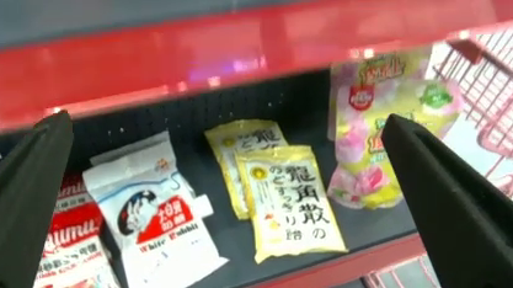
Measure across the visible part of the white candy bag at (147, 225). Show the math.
True size ~ 11.8 cm
Edge pixels: (116, 241), (193, 204)
Size in pixels = sqrt((193 - 116)**2 + (241 - 204)**2) = 85 px
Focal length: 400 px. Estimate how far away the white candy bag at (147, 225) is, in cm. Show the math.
Depth = focal length * true size / size in pixels = 400 * 11.8 / 85 = 55.5 cm
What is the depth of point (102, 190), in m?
0.582
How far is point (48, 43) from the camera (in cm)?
20.7
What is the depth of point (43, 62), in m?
0.209
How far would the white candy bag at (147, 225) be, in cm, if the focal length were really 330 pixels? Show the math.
Depth = focal length * true size / size in pixels = 330 * 11.8 / 85 = 45.8 cm
